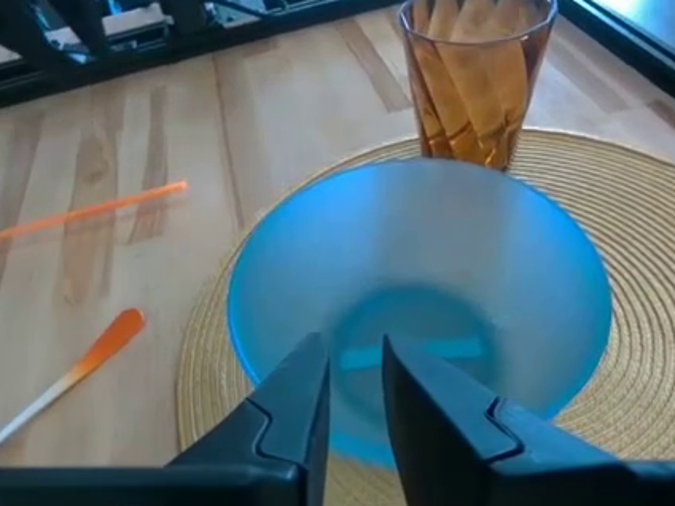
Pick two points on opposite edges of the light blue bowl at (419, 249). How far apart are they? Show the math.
Actual size ≈ 16.9 cm
Edges: (239, 360), (593, 248)
Apparent size = √((593 - 239)² + (360 - 248)²) = 371 px
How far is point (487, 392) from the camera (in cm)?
7.7
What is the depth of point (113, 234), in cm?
40.1
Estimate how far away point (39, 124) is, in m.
0.534
